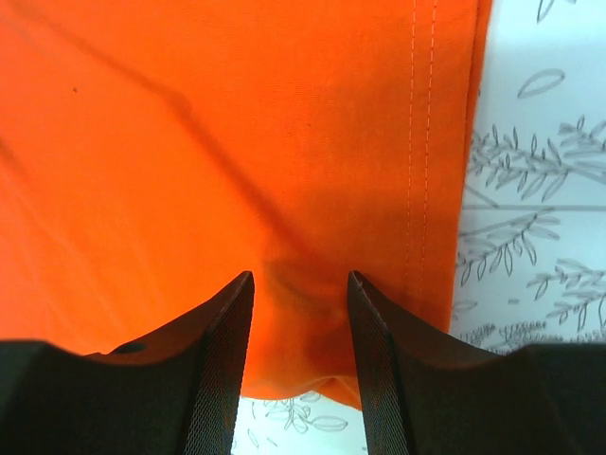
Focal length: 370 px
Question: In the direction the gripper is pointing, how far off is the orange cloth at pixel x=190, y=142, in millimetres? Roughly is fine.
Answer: 58

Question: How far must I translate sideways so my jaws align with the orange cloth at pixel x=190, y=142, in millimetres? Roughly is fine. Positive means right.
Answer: -50

